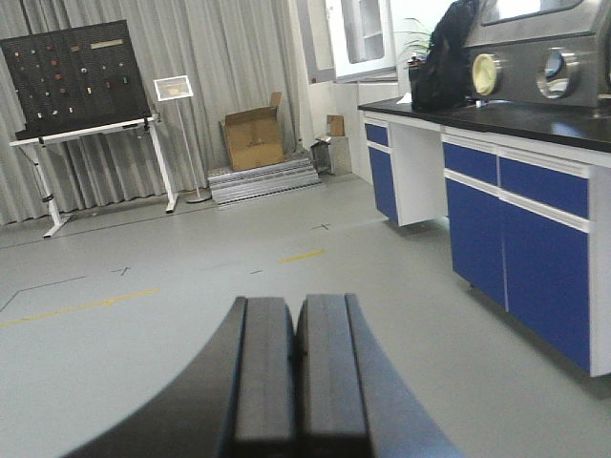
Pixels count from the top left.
Prompt: Determine whether the spot at pixel (108, 183) is positioned farther from the camera than the spot at pixel (158, 283).
A. Yes
B. No
Response: A

Prompt: How far is the spot at pixel (211, 22) from me, looking through this camera?
A. 2.83m
B. 4.57m
C. 7.37m
Response: B

Prompt: Under 3.7m from the camera, the spot at pixel (504, 350)?
A. No
B. Yes
Response: B

Prompt: Is it the case that the spot at pixel (263, 181) is closer to the camera than the spot at pixel (153, 281)?
A. No
B. Yes
Response: A

Prompt: the depth at the spot at pixel (413, 312)?
A. 5.37m
B. 8.94m
C. 1.94m
D. 3.23m
Response: C

Prompt: Length of the straight line joining the spot at pixel (413, 312) and the spot at pixel (211, 22)?
A. 17.74m
B. 38.97m
C. 8.08m
D. 3.68m
Response: D

Prompt: Judging from the image, how far is the spot at pixel (108, 183) from the spot at pixel (158, 283)?
A. 2.42m
B. 1.27m
Response: A

Prompt: How distant is the spot at pixel (153, 281) from the spot at pixel (263, 181)?
A. 1.74m
B. 1.00m
Response: A

